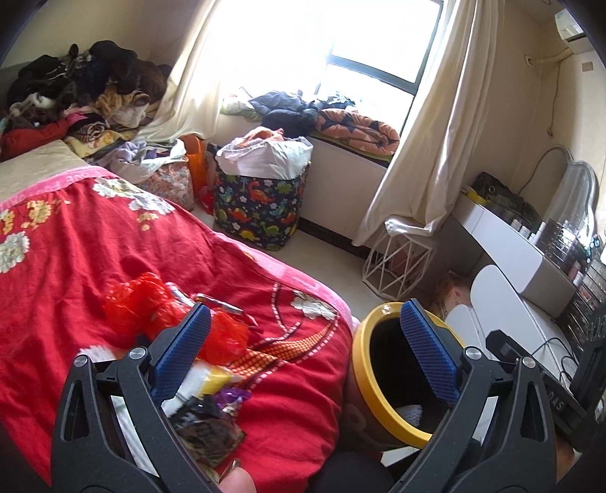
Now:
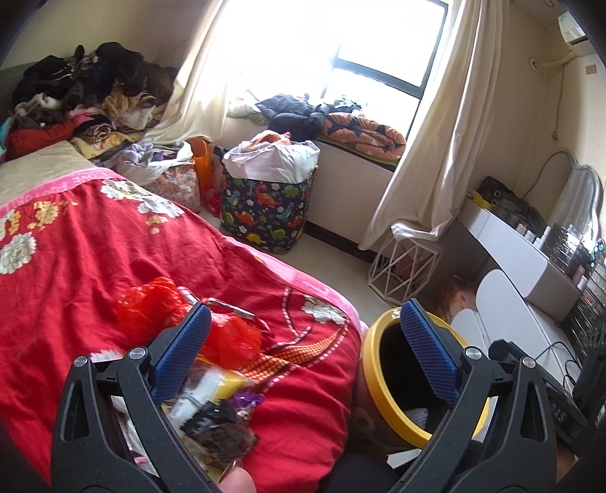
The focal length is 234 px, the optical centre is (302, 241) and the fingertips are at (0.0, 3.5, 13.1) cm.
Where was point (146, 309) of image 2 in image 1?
[133, 304]
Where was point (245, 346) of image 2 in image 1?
[232, 341]
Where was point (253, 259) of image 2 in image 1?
[242, 255]
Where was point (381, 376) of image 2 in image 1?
[371, 372]
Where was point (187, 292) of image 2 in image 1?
[175, 288]
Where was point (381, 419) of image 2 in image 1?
[372, 416]
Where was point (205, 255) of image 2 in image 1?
[195, 251]
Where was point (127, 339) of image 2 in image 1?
[116, 335]
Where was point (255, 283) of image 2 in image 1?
[244, 278]
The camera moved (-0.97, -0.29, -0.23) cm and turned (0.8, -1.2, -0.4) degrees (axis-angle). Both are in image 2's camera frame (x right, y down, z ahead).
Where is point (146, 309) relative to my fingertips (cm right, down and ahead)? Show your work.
Match in image 1: (133, 304)
Lens distortion: too large to triangulate
Estimated depth ≈ 17.6 cm
Right of the camera ≈ -14.6 cm
Down from the camera ≈ 6.4 cm
From the fingertips = (right, down, depth) - fingertips = (-14.6, 6.4, 17.6) - (0.0, 3.5, 13.1) = (-14.6, 2.9, 4.5) cm
Is that point where the fingertips would close? no
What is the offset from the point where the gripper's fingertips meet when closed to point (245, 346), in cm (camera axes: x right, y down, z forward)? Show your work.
Match in image 1: (232, 341)
Lens distortion: too large to triangulate
Estimated depth ≈ 20.9 cm
Right of the camera ≈ -5.6 cm
Down from the camera ≈ 10.3 cm
From the fingertips = (right, down, depth) - fingertips = (-5.6, 10.3, 20.9) - (0.0, 3.5, 13.1) = (-5.6, 6.8, 7.8) cm
Is that point where the fingertips would close? no
